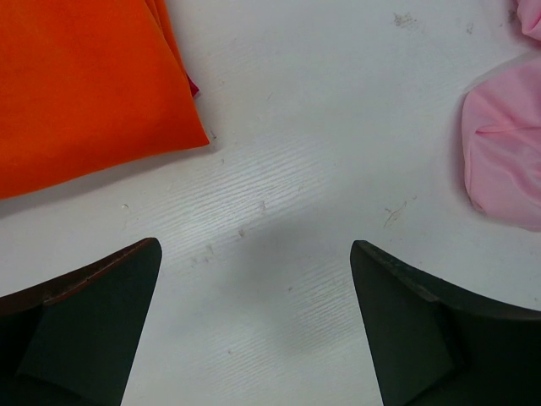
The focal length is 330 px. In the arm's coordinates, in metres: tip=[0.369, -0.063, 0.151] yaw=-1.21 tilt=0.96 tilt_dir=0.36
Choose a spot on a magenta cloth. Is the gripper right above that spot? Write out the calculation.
Magenta cloth: pixel (502, 107)
Going straight down, the gripper lands at: (260, 241)
Gap right in the image ≈ 0.198 m
Gap up in the image ≈ 0.108 m
Image right, in the arm's axes = (cos(yaw), sin(yaw)) = (cos(-1.21), sin(-1.21)) = (0.353, -0.936)
Image up, in the arm's axes = (-sin(yaw), cos(yaw)) = (0.936, 0.353)
Move = gap right × image right + gap up × image up = 0.198 × (0.353, -0.936) + 0.108 × (0.936, 0.353) = (0.171, -0.147) m
Target = tip + move = (0.369, -0.063) + (0.171, -0.147) = (0.540, -0.210) m
Distance to move = √(0.171² + (-0.147)²) = 0.225 m
Lined up (within 0.02 m)? 0.225 ≥ 0.02, so no
